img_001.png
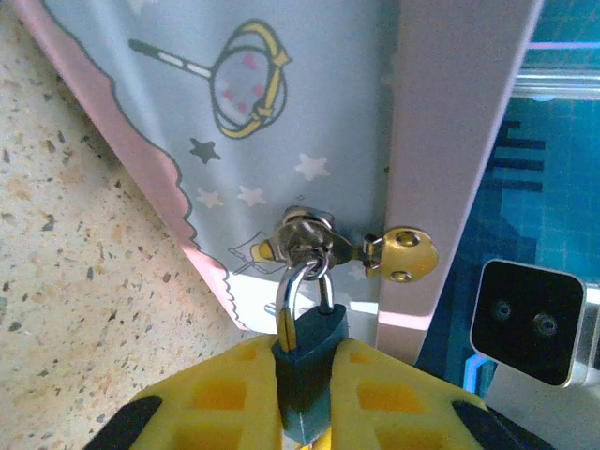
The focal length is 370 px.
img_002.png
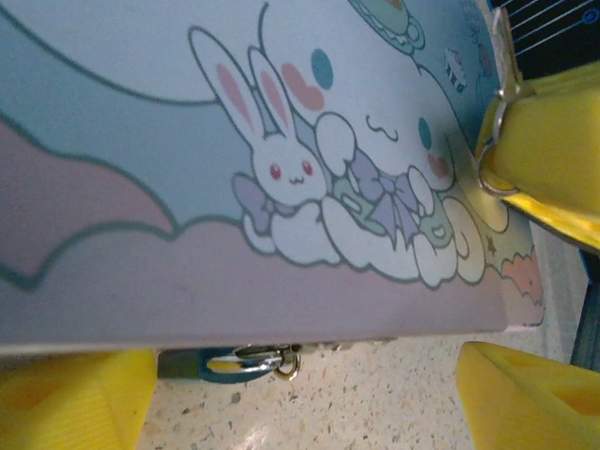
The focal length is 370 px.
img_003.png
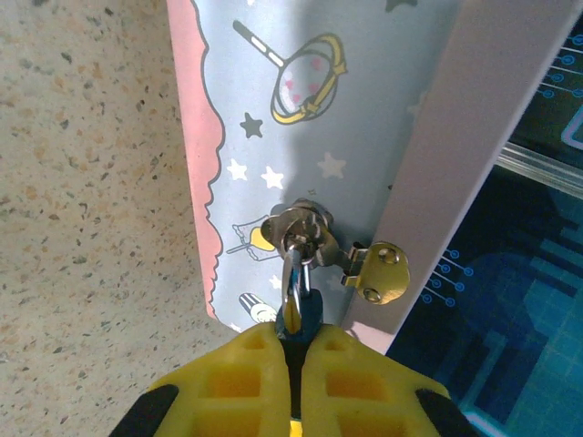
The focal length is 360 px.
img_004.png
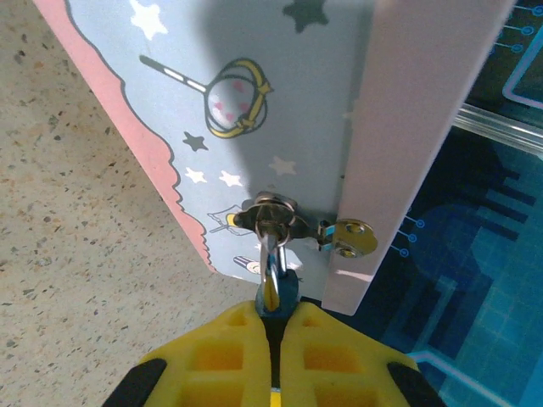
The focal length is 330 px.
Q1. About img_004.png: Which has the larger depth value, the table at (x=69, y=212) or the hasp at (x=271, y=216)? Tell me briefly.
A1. The table, I'd say.

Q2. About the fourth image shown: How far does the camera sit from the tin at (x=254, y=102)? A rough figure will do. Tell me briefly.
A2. Roughly 71 mm from the viewpoint.

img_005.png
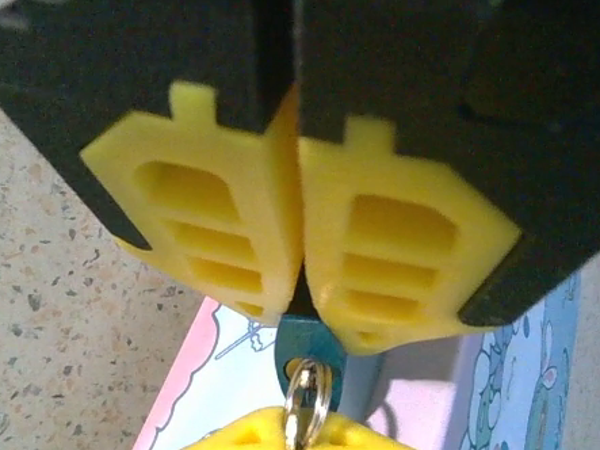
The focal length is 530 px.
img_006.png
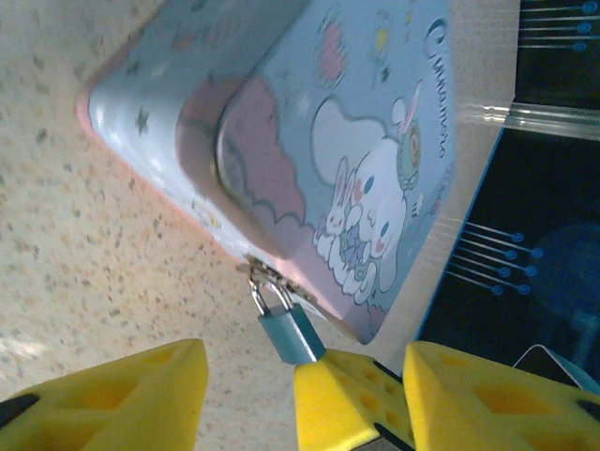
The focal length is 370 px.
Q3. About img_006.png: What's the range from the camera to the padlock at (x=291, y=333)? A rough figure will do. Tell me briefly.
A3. Around 150 mm.

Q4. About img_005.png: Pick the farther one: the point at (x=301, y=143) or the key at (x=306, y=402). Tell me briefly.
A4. Probably the key at (x=306, y=402).

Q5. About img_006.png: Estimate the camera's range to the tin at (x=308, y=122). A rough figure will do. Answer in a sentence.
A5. It's about 102 mm away.

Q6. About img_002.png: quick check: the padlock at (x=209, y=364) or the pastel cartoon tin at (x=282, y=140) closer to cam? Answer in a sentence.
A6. The pastel cartoon tin is the nearer one.

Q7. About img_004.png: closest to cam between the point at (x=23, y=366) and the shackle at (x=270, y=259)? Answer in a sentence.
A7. The shackle at (x=270, y=259) is in front.

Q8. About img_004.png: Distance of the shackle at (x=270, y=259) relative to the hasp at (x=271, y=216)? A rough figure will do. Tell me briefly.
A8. About 12 mm.

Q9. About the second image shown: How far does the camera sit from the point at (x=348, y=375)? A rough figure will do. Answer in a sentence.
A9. The camera is 155 mm from the point at (x=348, y=375).

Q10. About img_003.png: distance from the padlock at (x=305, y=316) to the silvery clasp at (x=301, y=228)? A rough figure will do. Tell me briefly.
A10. Around 21 mm.

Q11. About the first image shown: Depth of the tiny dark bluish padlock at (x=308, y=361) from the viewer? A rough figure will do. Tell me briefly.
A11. 79 mm.

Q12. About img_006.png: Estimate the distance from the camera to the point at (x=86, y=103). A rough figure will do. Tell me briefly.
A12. 123 mm.

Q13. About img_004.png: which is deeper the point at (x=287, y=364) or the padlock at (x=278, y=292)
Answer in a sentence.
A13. The more distant is the padlock at (x=278, y=292).

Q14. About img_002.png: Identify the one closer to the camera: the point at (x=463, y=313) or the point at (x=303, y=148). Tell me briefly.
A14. Going with the point at (x=303, y=148).

